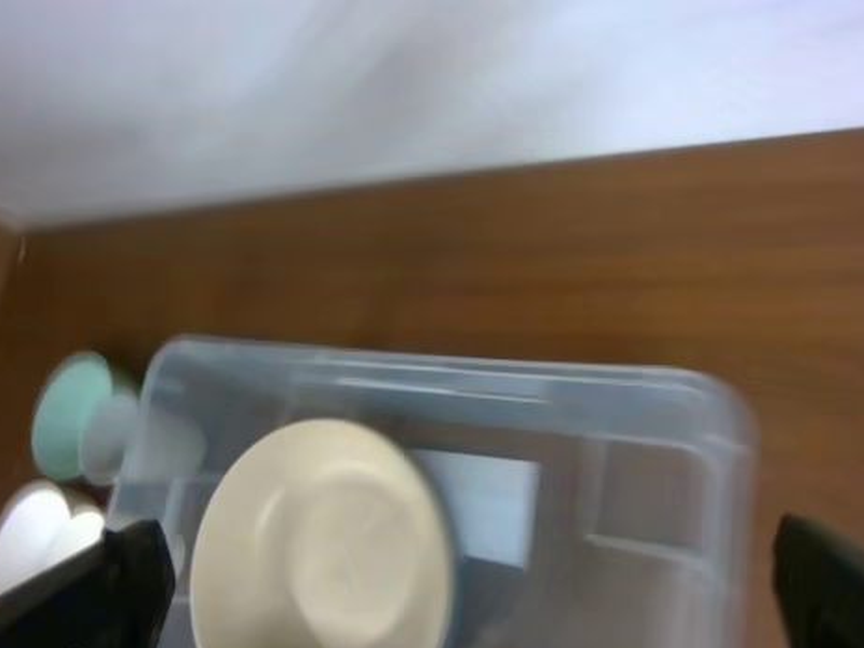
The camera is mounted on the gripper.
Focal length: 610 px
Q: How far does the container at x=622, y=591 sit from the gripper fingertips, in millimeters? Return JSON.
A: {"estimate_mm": 339}
